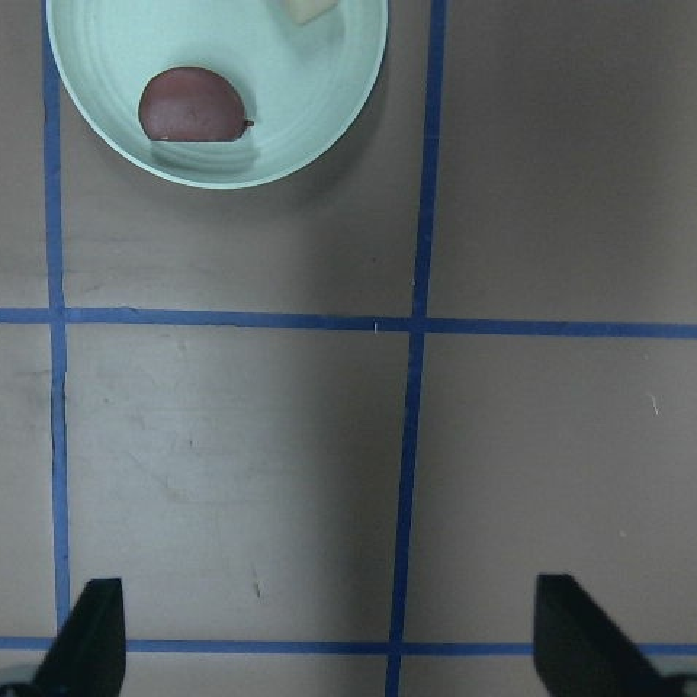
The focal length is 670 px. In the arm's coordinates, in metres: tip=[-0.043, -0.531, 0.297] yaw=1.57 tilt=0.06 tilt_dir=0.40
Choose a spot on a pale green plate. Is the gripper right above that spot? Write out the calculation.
Pale green plate: at (302, 79)
Spot straight below the gripper: (281, 366)
Error right in the image ≈ 0.016 m
Error up in the image ≈ 0.185 m
Image right, in the arm's axes = (cos(yaw), sin(yaw)) = (cos(1.57), sin(1.57)) = (0.001, 1.000)
Image up, in the arm's axes = (-sin(yaw), cos(yaw)) = (-1.000, 0.001)
Move = error right × image right + error up × image up = 0.016 × (0.001, 1.000) + 0.185 × (-1.000, 0.001) = (-0.185, 0.016) m
New position = tip + move = (-0.043, -0.531) + (-0.185, 0.016) = (-0.228, -0.515) m
Length of the move = √((-0.185)² + 0.016²) = 0.186 m
Lined up (within 0.02 m)? 0.186 ≥ 0.02, so no
